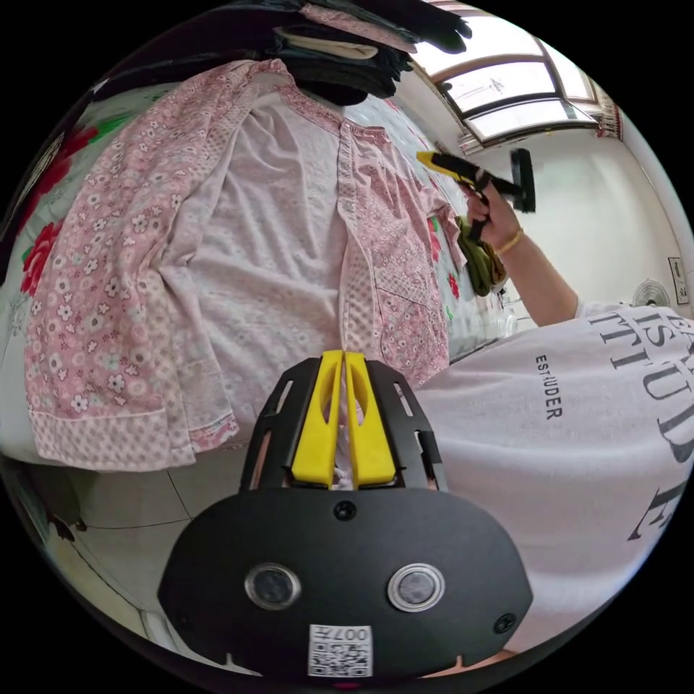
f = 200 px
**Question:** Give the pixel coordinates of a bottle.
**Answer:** I can't see the bottle here.

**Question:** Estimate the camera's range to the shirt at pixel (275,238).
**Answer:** 19.9 cm

